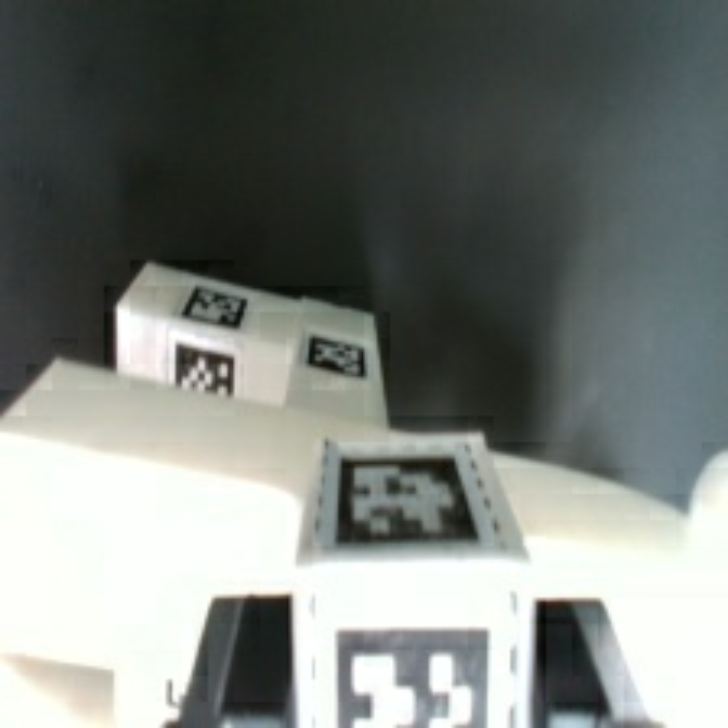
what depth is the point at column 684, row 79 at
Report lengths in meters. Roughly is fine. 0.20
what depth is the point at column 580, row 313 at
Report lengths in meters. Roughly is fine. 0.21
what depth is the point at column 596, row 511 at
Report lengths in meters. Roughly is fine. 0.13
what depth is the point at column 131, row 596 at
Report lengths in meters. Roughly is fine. 0.11
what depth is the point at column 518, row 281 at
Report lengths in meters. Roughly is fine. 0.21
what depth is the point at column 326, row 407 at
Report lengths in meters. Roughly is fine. 0.15
